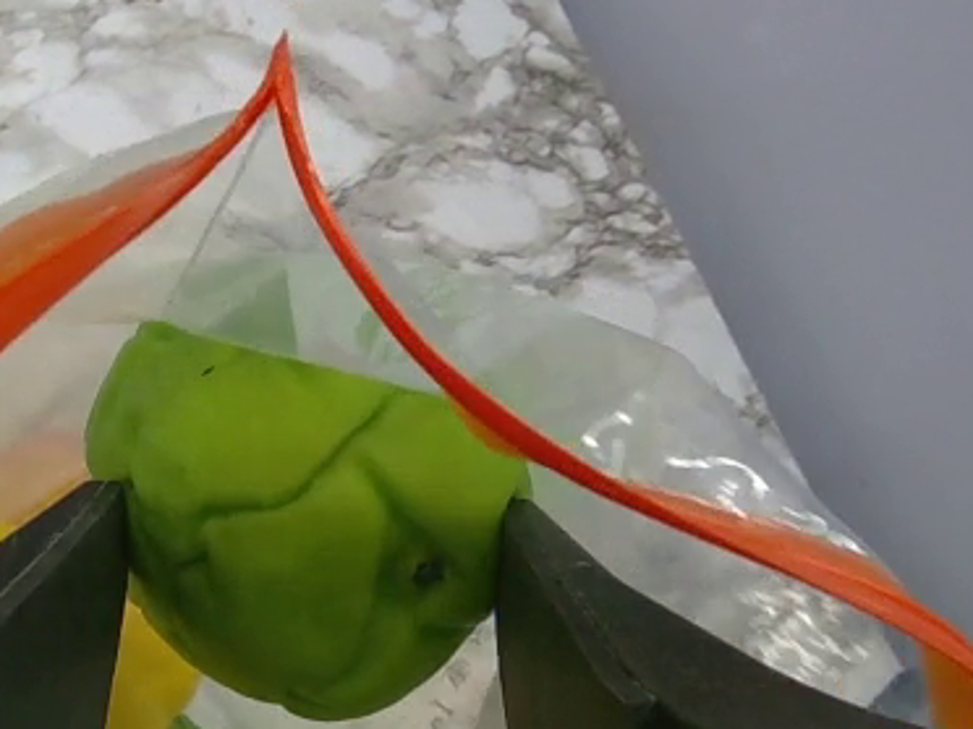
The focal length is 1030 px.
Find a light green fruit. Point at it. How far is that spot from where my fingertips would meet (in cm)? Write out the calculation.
Where the fingertips would meet: at (303, 525), depth ≈ 14.9 cm
Light green fruit: at (320, 508), depth ≈ 12.7 cm
Ahead = object depth - fingertip depth = 12.7 - 14.9 = -2.2 cm
Right of the fingertips ≈ 0.3 cm
Down from the fingertips ≈ -0.5 cm
Total distance = √(ahead² + right² + down²) = √((-2.2)² + 0.3² + (-0.5)²) = 2.3 cm
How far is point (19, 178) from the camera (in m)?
0.40
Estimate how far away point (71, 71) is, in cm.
42.6
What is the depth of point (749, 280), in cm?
61.6
